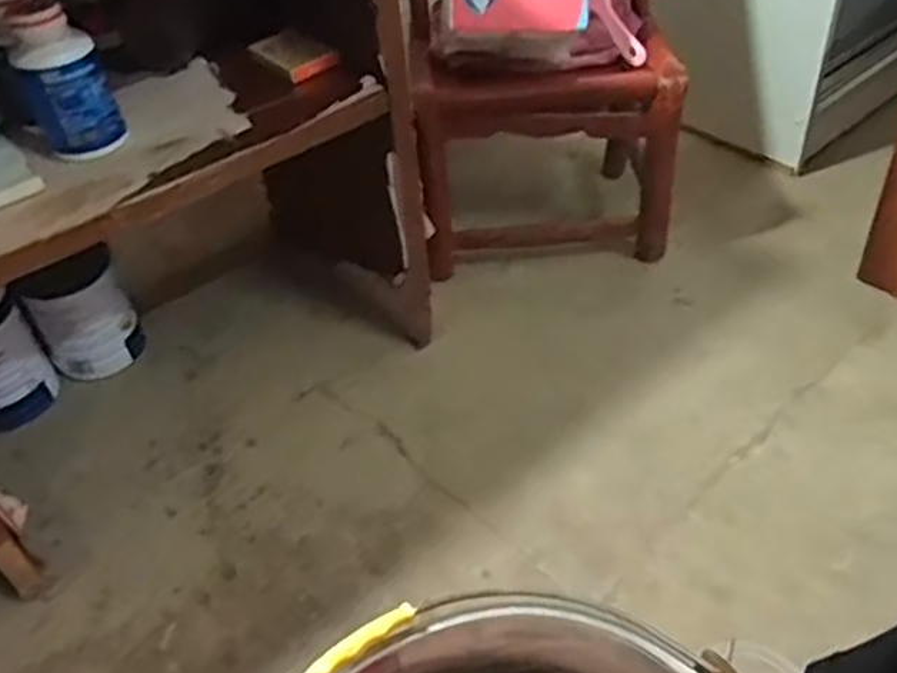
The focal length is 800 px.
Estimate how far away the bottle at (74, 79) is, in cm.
77.3
